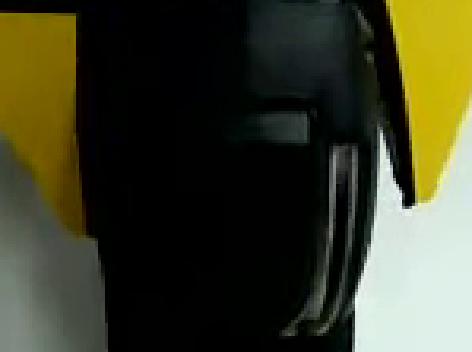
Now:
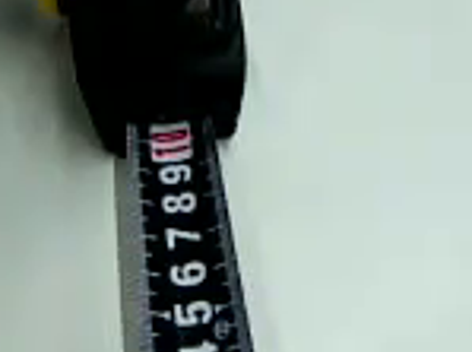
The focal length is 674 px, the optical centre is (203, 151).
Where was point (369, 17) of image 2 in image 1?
[471, 210]
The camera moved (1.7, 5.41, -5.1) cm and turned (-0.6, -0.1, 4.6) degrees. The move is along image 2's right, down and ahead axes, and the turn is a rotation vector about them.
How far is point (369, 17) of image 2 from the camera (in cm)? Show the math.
In image 1: (471, 210)
Lens distortion: too large to triangulate
Estimated depth ≈ 22.3 cm
